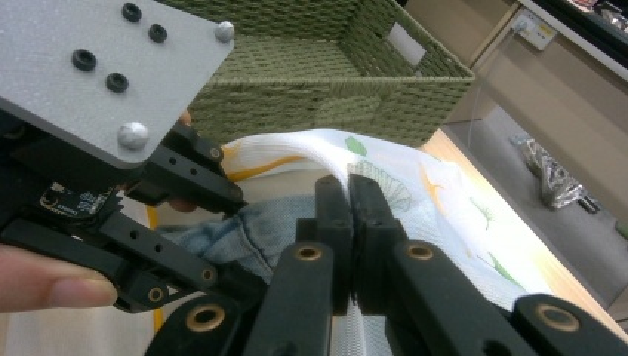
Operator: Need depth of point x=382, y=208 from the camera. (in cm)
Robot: around 10.9 cm
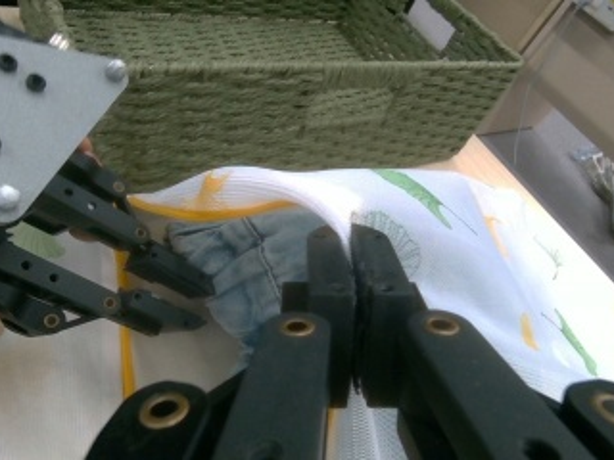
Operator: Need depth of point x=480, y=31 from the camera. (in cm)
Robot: around 43.4 cm
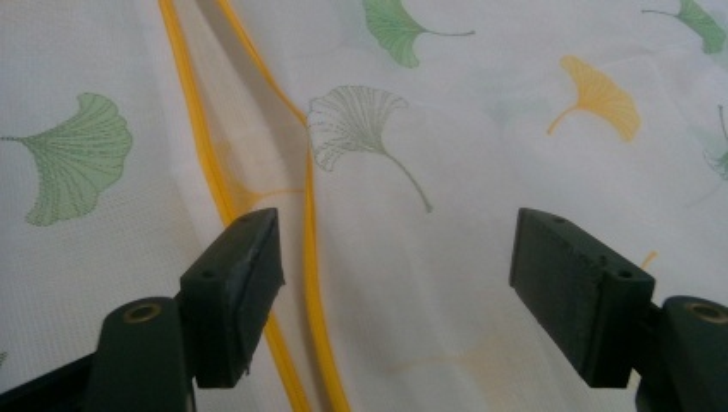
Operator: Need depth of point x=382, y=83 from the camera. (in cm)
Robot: around 18.2 cm
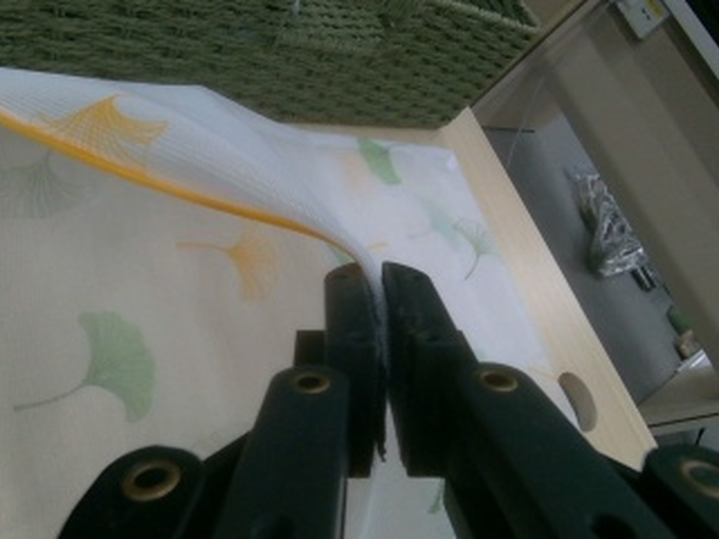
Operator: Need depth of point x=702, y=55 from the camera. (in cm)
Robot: around 137.6 cm
